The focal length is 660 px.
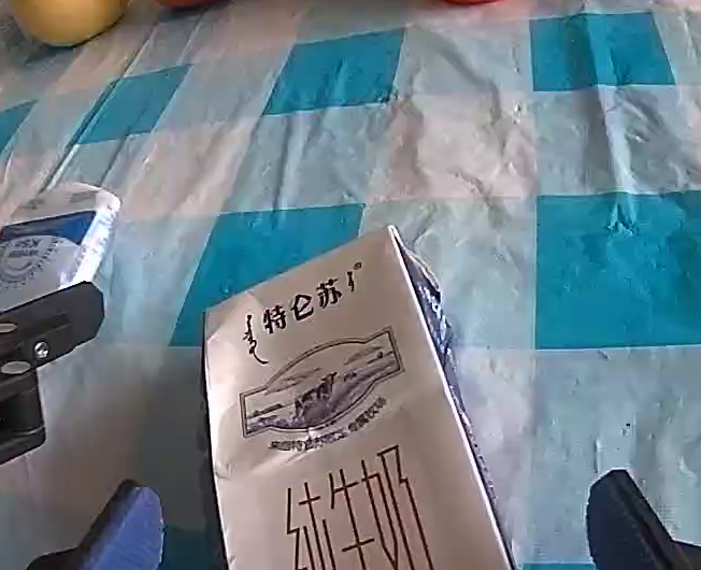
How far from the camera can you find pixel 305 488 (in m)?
0.126

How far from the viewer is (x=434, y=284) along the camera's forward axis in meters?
0.189

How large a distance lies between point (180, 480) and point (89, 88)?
10.09 inches

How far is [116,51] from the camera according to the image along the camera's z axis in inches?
14.35

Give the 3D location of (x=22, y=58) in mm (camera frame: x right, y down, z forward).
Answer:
(-238, -165, 415)

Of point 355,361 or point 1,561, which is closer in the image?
point 355,361

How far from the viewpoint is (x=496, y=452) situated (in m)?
0.153

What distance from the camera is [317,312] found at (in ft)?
0.501

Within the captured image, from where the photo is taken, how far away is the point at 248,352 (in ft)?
0.505

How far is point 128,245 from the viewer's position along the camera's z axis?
240 millimetres

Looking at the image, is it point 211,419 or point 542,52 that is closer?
point 211,419

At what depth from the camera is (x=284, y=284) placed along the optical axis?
0.163 metres

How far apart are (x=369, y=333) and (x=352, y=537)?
0.149 ft

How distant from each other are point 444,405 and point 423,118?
143 millimetres

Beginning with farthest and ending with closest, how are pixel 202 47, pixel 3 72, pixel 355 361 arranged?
pixel 3 72
pixel 202 47
pixel 355 361

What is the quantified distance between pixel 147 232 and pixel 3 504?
11.3 centimetres

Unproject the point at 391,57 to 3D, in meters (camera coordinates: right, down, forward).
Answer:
(0.017, -0.098, 0.273)

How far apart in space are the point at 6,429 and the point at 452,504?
98 mm

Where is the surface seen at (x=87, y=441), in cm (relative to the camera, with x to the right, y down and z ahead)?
(-8.1, 4.8, 18.8)

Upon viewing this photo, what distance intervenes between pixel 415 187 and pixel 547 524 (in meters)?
0.120

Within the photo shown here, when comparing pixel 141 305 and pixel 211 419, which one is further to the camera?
pixel 141 305

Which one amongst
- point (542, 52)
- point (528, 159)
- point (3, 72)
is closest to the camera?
point (528, 159)

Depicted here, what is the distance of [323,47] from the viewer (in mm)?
294
